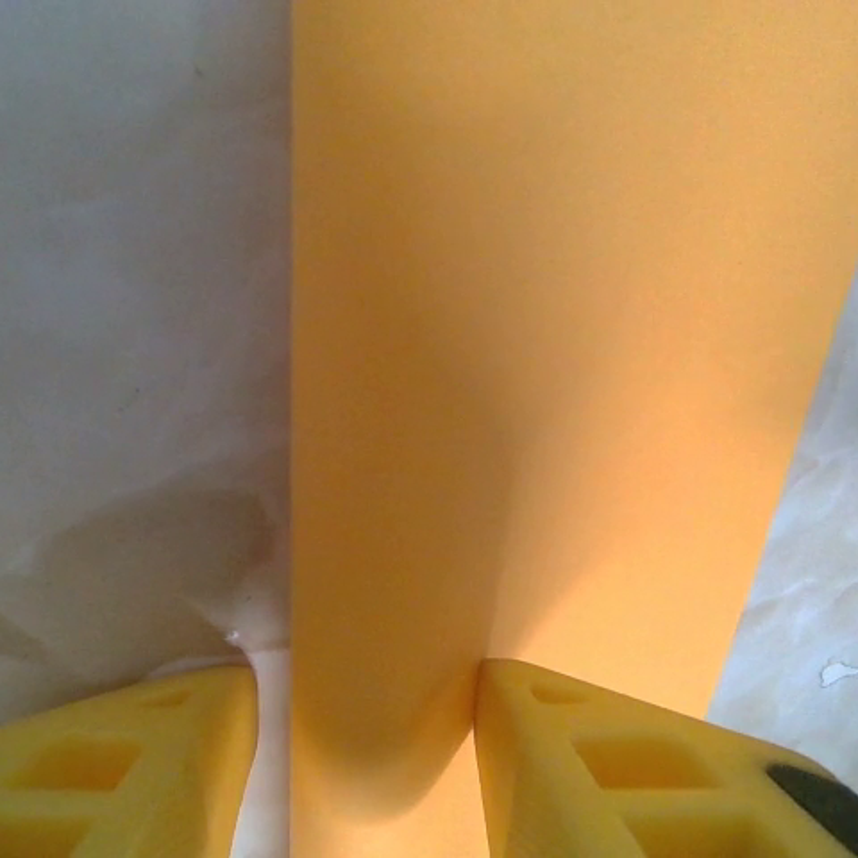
gap between jaw tips and the paper located at <581, 322>, in centimeters? Tell me briefly. I'd put it at 5.6cm.
